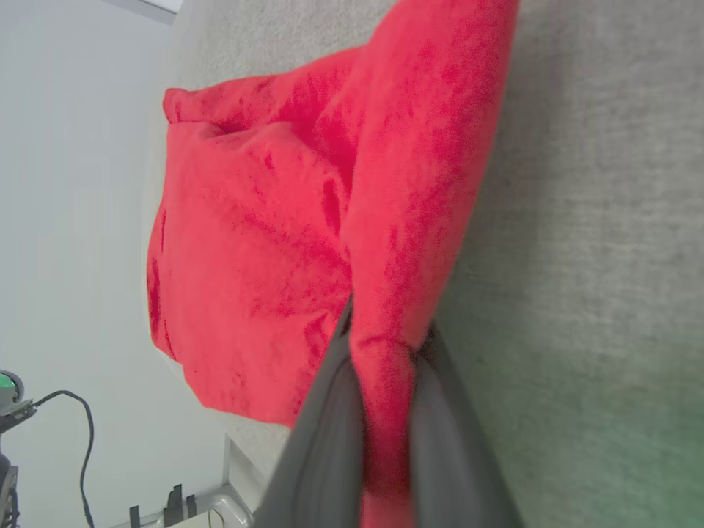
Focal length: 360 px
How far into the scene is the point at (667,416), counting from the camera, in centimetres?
Looks like 6.7 centimetres.
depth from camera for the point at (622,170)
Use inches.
2.8 inches, roughly.
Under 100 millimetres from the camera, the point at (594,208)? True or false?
true
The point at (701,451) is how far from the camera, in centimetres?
It's about 6.3 centimetres away.
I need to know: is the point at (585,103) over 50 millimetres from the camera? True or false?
true
